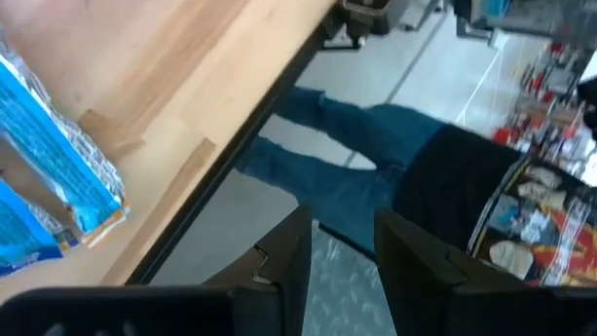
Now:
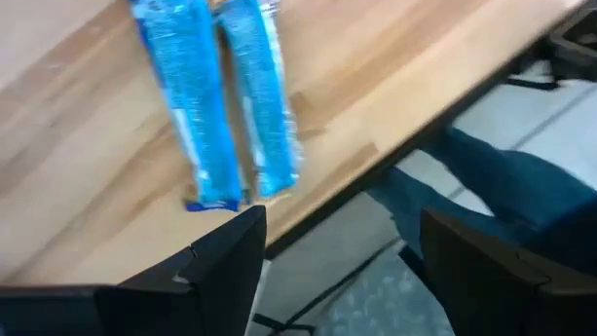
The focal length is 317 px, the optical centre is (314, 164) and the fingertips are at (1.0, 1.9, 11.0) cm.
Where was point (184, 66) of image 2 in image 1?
out of view
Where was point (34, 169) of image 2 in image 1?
out of view
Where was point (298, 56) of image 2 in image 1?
[68, 72]
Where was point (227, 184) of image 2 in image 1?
[25, 235]
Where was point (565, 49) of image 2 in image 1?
[355, 11]
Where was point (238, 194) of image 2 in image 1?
[49, 240]
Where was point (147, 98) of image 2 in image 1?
out of view
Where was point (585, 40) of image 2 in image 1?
[367, 1]
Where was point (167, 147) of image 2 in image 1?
out of view
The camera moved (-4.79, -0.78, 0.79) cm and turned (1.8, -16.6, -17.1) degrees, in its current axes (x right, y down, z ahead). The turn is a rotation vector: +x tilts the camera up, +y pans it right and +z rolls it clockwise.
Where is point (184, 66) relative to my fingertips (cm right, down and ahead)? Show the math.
Match in image 1: out of view, so can't triangulate
Depth by eye ≈ 13.9 cm
Right of the camera = (x - centre x) * depth / focal length = (184 - 314) * 13.9 / 317 = -5.7 cm
Down from the camera = (y - centre y) * depth / focal length = (66 - 164) * 13.9 / 317 = -4.3 cm
From the fingertips = (right, down, depth) - fingertips = (-5.7, -4.3, 13.9) - (1.0, 1.9, 11.0) = (-6.7, -6.2, 2.9) cm
Between the fingers? no
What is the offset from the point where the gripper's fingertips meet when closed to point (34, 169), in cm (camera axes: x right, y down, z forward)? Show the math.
Match in image 1: out of view, so can't triangulate
Depth by eye ≈ 15.5 cm
Right of the camera ≈ -13.9 cm
Down from the camera ≈ 0.3 cm
From the fingertips = (right, down, depth) - fingertips = (-13.9, 0.3, 15.5) - (1.0, 1.9, 11.0) = (-14.9, -1.6, 4.5) cm
Between the fingers? no
